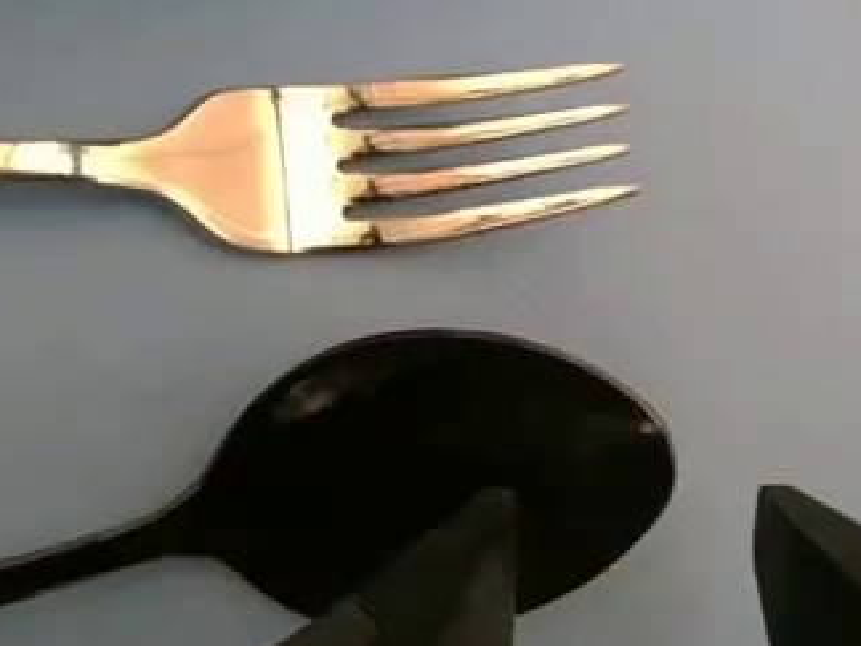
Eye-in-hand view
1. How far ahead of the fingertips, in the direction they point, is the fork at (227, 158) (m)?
About 0.010 m, forward only.
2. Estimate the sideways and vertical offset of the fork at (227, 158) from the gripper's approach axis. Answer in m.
Move 0.049 m left and 0.044 m up.
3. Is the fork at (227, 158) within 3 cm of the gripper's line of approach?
Nope
